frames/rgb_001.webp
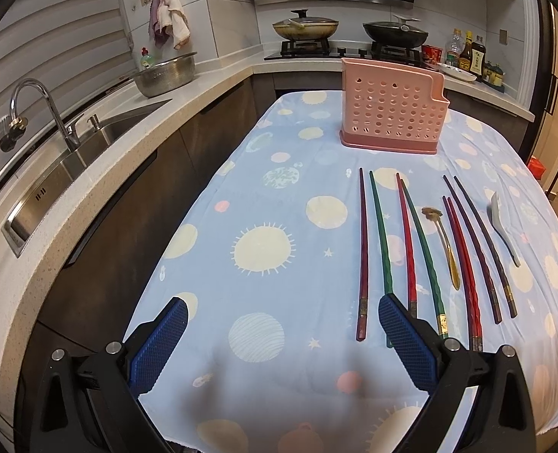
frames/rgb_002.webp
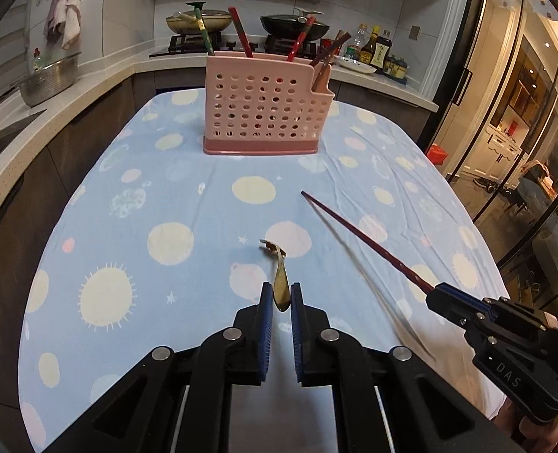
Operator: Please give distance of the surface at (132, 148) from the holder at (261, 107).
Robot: 214mm.
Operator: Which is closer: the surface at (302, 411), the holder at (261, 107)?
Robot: The surface at (302, 411).
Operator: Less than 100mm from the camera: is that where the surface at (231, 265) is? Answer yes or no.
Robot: No.
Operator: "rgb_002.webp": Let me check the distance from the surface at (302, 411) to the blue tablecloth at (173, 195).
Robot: 259mm.
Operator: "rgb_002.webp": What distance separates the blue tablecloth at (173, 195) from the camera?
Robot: 258mm.
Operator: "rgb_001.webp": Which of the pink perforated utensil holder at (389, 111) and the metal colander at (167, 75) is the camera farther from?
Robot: The metal colander.
